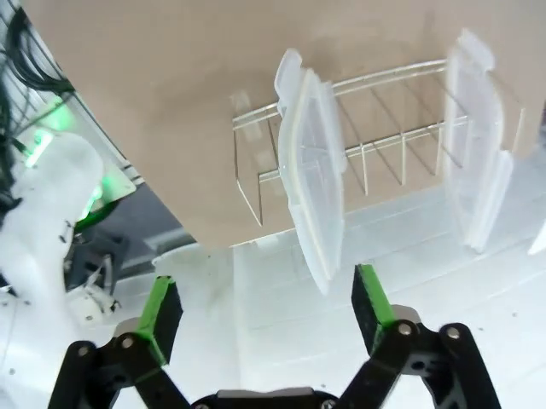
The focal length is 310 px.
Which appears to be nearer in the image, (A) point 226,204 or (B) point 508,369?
(A) point 226,204

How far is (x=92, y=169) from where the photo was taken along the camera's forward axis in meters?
0.493

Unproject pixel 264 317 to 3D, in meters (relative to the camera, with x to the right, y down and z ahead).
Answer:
(-0.059, 0.537, 1.489)

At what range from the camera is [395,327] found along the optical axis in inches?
3.66

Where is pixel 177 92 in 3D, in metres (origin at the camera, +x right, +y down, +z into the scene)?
(-0.105, -0.124, 0.299)

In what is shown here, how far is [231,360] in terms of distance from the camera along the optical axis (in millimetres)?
1402

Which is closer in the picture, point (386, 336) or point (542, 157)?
point (386, 336)

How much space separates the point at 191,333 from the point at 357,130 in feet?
5.035

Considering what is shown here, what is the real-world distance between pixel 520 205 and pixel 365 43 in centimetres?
164.8

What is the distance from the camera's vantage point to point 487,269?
1.220m

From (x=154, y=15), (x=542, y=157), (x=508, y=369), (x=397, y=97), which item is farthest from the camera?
(x=542, y=157)

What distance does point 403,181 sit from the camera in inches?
16.40

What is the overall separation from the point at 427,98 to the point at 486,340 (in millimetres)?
1225

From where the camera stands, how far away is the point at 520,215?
4.287 ft

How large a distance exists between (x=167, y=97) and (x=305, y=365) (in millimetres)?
1301

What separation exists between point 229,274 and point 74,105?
4.651ft

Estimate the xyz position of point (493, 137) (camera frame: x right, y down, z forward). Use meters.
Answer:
(0.187, -0.063, 0.217)

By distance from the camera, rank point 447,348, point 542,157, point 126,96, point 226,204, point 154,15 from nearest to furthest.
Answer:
point 447,348
point 154,15
point 126,96
point 226,204
point 542,157

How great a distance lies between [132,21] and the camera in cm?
23.6

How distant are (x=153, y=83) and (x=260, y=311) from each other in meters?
1.390

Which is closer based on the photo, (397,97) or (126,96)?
(126,96)

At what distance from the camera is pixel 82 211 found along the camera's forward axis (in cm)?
48.2

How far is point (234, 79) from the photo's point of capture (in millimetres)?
297
